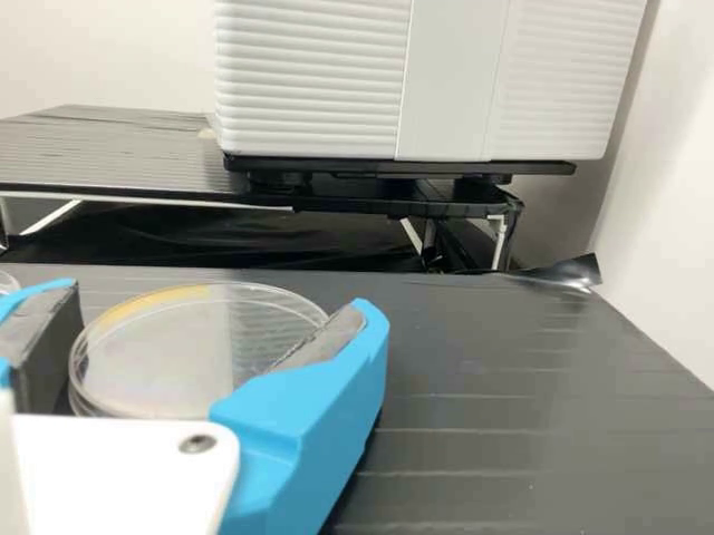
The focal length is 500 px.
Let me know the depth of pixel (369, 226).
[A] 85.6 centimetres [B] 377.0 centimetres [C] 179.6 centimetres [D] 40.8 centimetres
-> [A]
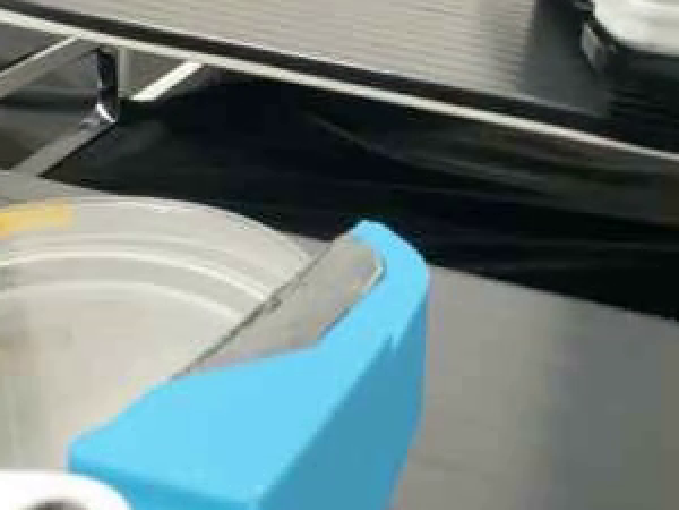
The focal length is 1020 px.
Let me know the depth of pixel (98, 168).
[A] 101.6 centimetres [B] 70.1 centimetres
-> [B]
